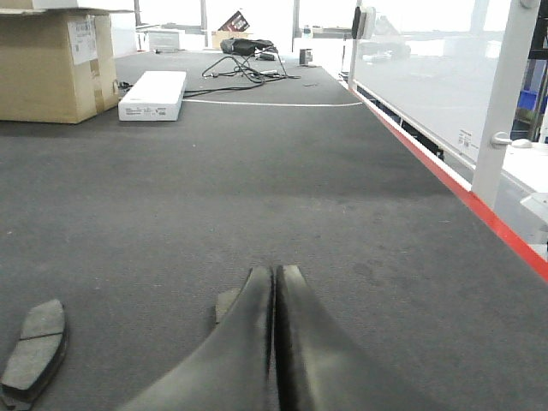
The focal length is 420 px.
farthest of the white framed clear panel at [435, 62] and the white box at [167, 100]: The white box
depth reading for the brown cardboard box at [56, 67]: 0.96 m
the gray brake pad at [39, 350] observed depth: 0.33 m
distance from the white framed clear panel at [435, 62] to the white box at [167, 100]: 0.65 m
